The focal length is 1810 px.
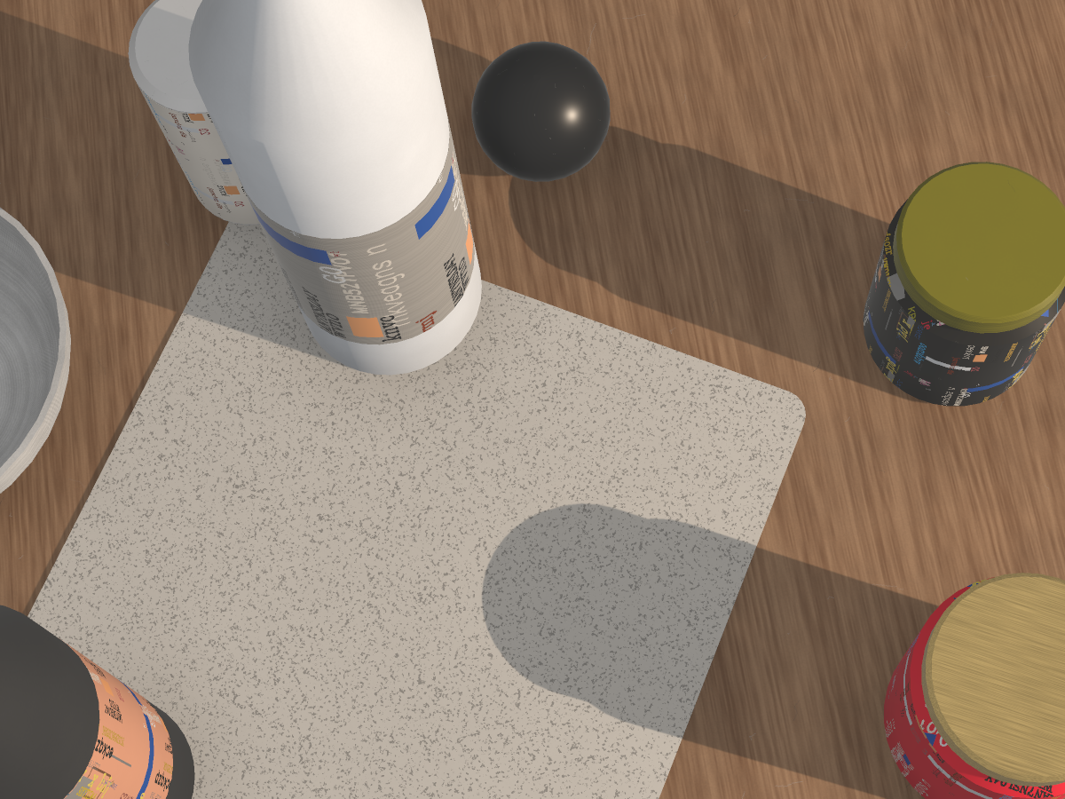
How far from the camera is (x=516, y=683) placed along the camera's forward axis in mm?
812

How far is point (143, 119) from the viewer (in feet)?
3.023

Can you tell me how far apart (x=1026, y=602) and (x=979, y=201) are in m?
0.175

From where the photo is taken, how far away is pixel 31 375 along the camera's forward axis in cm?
86.5

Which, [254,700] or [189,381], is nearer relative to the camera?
[254,700]

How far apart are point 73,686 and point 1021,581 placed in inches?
14.16

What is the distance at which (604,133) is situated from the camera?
865mm

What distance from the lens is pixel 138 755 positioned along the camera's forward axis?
2.346 ft

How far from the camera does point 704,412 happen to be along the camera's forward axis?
0.849 metres

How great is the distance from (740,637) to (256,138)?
0.324 m

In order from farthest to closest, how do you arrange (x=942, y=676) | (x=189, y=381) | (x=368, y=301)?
(x=189, y=381) > (x=368, y=301) > (x=942, y=676)

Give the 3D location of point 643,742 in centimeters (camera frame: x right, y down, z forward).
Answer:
(4.9, 15.1, 80.0)

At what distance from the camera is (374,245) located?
0.730 metres

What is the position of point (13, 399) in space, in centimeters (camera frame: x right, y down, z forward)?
(-24.8, 0.0, 86.7)

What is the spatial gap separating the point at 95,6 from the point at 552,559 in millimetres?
383

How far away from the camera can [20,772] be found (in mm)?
616

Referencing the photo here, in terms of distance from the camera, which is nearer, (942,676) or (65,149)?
(942,676)

